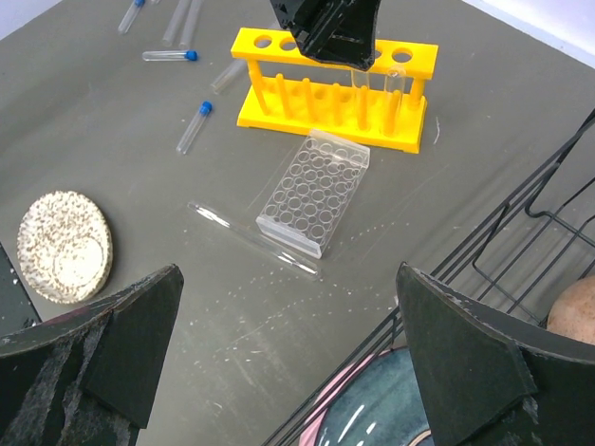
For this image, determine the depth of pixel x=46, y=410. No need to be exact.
7cm
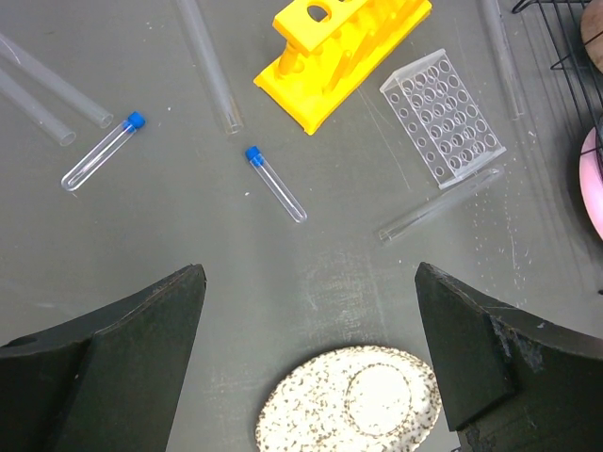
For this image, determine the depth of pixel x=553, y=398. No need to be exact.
6cm
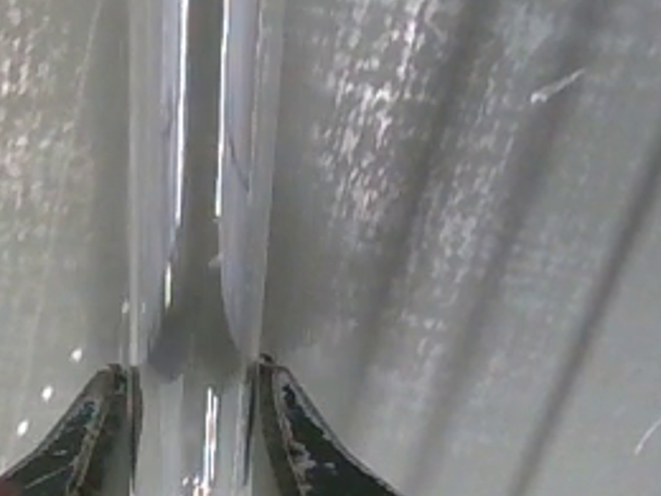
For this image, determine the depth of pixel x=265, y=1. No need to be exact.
13cm
